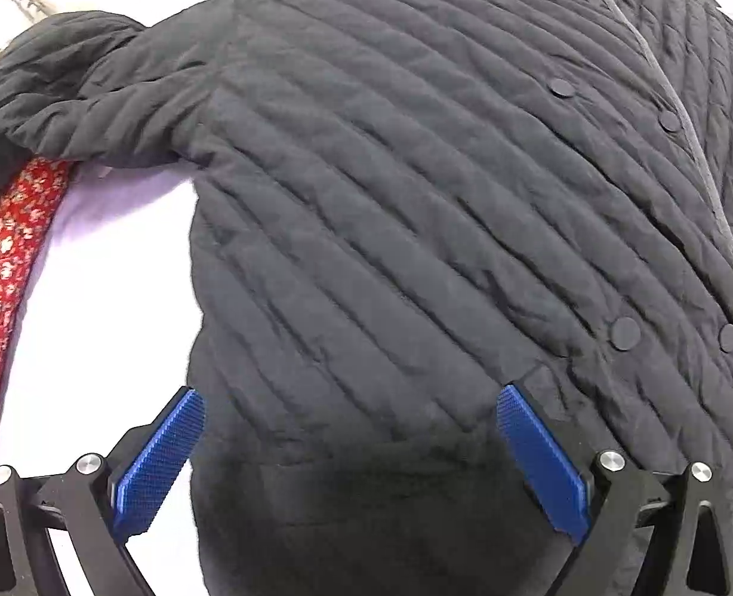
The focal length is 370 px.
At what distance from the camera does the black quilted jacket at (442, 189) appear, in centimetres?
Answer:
16.2
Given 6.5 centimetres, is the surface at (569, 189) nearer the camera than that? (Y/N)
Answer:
N
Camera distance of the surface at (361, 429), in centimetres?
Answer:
15.0
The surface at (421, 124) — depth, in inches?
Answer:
6.7
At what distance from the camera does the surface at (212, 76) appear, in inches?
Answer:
7.3
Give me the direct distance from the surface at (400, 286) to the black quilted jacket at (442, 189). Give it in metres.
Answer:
0.050
